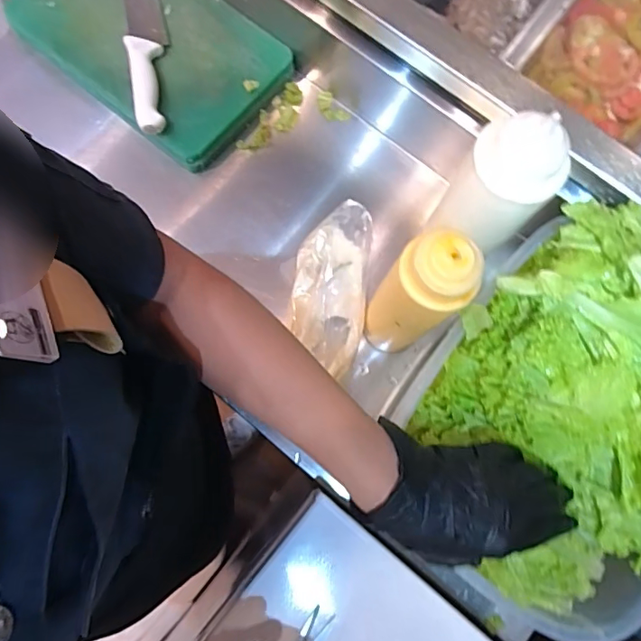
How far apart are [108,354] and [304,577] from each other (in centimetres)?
34.1

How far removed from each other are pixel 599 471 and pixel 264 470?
95.7cm

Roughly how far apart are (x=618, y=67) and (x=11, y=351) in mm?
674

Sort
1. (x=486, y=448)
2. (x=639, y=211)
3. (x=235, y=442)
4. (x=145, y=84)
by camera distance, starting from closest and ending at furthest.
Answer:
(x=486, y=448) → (x=639, y=211) → (x=145, y=84) → (x=235, y=442)

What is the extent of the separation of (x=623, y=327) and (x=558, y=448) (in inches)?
4.19

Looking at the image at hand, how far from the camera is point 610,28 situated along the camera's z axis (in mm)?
583

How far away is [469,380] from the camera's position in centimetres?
44.3

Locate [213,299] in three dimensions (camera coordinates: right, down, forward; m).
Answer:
(-0.073, -0.014, 0.340)

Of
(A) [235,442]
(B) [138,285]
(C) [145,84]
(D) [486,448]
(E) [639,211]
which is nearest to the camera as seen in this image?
(B) [138,285]

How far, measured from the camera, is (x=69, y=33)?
61.5cm

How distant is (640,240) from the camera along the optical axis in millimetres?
432

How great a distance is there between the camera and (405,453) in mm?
335

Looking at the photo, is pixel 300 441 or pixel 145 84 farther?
pixel 145 84

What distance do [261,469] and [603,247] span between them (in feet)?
3.322

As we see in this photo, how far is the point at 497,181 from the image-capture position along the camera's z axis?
1.368 feet

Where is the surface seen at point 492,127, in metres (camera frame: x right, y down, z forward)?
(0.136, -0.154, 0.413)

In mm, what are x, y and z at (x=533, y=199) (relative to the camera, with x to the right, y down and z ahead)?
(168, -96, 412)

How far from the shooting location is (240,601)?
475mm

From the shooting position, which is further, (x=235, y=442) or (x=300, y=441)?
(x=235, y=442)

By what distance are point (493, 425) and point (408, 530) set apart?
0.443 ft

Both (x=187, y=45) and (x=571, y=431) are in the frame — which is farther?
(x=187, y=45)

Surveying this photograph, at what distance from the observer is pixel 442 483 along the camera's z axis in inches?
13.33

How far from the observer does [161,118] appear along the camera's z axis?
1.907ft
